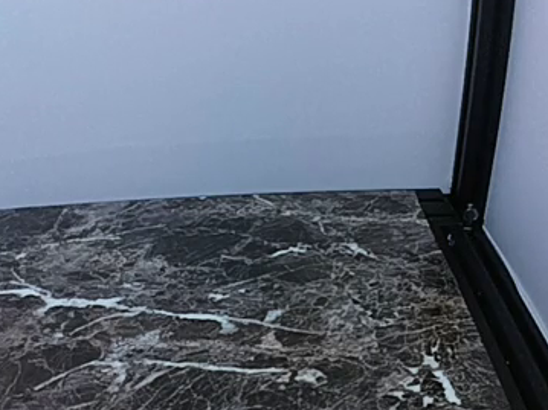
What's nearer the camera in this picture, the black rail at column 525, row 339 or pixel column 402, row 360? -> Pixel column 402, row 360
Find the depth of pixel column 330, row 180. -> 498 millimeters
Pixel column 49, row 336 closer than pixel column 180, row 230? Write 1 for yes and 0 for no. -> 1
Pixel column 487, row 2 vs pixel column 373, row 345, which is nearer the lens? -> Pixel column 373, row 345
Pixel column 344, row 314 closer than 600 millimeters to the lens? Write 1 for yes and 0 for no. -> 1
